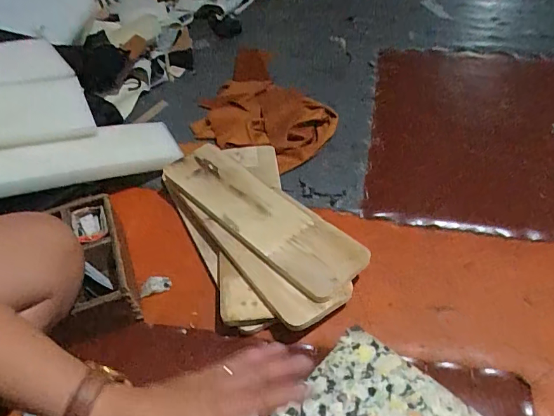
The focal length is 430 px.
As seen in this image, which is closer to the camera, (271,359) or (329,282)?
(271,359)

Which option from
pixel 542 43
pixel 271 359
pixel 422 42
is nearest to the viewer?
pixel 271 359

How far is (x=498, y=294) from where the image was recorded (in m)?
0.651

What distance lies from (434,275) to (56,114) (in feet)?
2.444

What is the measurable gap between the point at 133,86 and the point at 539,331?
1.011 metres

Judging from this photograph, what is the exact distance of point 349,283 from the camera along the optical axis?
62.6 centimetres

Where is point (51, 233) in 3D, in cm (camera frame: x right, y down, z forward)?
(-30.4, 3.5, 56.5)

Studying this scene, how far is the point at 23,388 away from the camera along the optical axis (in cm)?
33.1

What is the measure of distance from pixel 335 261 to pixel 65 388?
1.324 ft

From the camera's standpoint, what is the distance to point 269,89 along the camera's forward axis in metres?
1.115

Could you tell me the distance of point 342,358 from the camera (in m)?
0.541

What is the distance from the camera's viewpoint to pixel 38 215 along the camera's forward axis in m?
0.553

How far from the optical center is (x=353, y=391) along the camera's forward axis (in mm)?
509

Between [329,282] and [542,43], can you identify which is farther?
[542,43]

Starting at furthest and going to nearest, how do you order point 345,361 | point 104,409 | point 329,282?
point 329,282 > point 345,361 > point 104,409

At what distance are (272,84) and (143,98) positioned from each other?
337 millimetres

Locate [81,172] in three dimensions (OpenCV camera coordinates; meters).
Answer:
(-0.367, -0.067, 0.791)

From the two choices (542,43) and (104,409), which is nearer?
(104,409)

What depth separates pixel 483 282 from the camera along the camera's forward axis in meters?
0.669

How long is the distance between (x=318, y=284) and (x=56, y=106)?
0.608m

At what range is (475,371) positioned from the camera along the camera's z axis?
57.2 centimetres

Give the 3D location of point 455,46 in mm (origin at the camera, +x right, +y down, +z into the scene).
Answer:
(528, -478, 1303)

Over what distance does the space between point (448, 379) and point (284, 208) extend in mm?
340
